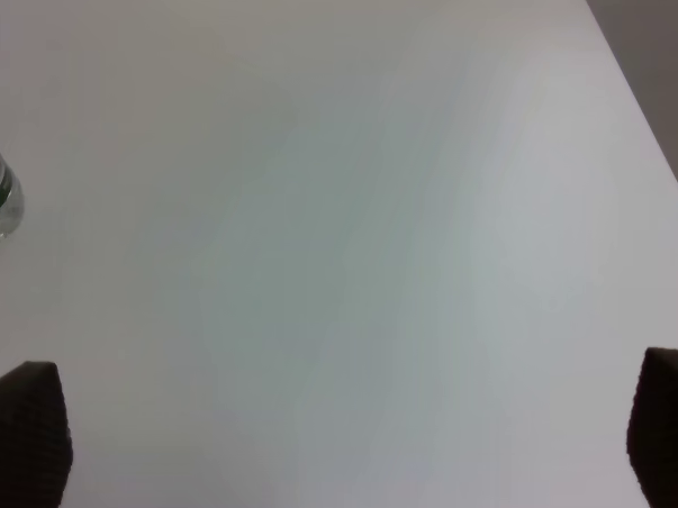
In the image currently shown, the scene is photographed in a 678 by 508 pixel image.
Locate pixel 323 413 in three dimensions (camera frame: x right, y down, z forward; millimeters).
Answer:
(-8, 85, 364)

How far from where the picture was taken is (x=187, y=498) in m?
0.335

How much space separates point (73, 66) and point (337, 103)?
0.205m

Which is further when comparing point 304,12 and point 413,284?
point 304,12

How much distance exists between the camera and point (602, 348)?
0.393 metres

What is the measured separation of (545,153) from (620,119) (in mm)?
69

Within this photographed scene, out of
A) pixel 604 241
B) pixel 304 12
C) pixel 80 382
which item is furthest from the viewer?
pixel 304 12

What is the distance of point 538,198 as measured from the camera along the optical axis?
458 mm

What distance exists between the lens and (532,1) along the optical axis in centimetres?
58.6

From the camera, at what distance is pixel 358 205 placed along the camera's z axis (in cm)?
45.0

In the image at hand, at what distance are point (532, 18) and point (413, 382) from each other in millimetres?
353

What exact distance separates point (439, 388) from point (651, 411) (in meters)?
0.263

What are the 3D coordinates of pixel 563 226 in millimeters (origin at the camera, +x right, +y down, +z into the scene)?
(146, -18, 445)

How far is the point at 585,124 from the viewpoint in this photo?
0.500 meters

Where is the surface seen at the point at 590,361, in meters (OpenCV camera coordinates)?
(0.142, 0.061, 0.388)

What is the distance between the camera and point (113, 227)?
435 millimetres

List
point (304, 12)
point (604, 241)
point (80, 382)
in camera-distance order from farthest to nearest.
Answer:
point (304, 12), point (604, 241), point (80, 382)

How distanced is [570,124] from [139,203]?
311 mm

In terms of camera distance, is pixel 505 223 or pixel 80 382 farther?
pixel 505 223

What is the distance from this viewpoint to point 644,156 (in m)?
0.483

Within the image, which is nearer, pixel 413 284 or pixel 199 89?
pixel 413 284

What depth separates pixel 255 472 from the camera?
344 mm
